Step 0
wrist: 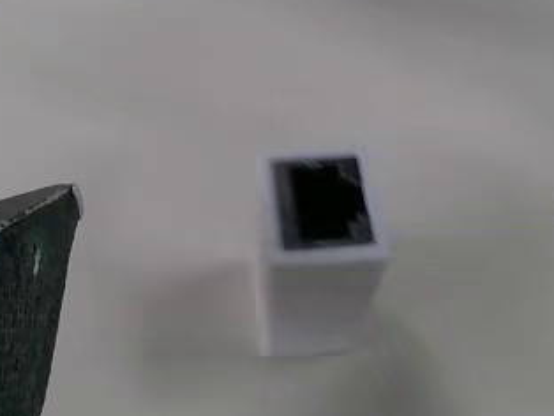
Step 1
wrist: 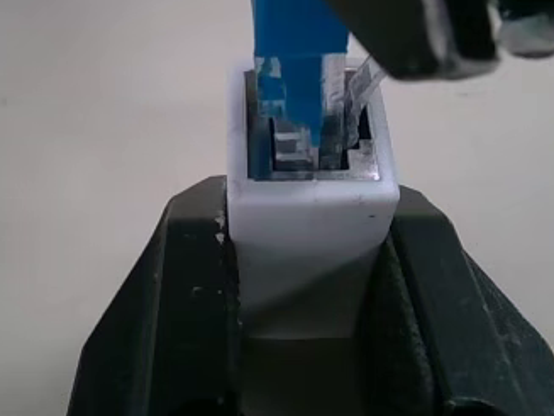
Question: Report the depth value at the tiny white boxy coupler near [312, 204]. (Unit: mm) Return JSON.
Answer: {"estimate_mm": 71}

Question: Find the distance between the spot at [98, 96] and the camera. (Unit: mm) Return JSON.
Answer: {"estimate_mm": 111}

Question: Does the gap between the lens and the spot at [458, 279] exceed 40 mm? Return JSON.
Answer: {"estimate": true}

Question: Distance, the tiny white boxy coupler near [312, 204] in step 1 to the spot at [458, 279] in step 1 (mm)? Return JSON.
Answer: {"estimate_mm": 17}

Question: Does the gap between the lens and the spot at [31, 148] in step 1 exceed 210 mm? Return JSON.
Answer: {"estimate": false}

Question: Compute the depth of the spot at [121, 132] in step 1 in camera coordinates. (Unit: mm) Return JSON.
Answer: {"estimate_mm": 107}

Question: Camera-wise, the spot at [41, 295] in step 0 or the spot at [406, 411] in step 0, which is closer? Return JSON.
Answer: {"estimate": "spot at [41, 295] in step 0"}

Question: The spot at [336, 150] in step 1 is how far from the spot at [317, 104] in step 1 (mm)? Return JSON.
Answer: {"estimate_mm": 7}

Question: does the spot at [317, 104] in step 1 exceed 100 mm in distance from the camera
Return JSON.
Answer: {"estimate": false}

